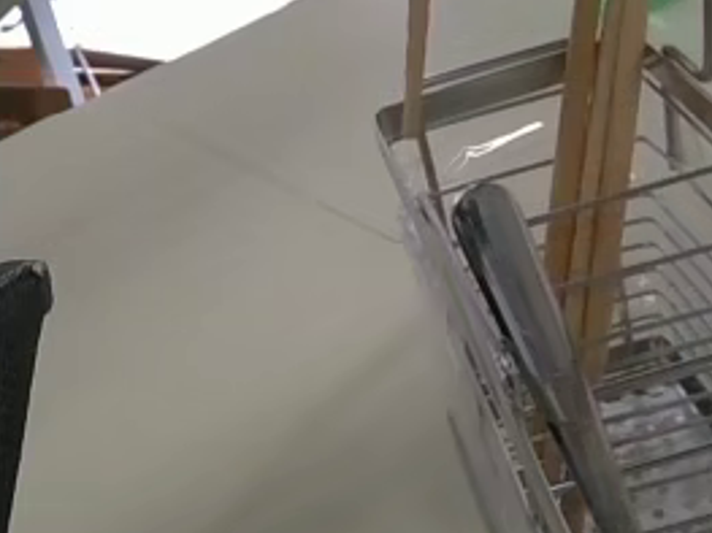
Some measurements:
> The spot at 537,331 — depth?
8.1 inches.
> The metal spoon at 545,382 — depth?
8.2 inches.
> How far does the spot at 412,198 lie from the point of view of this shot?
10.8 inches.
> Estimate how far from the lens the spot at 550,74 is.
12.7 inches.
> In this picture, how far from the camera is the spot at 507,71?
12.5 inches.
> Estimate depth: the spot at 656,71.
12.5 inches.
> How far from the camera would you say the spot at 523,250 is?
7.9 inches.
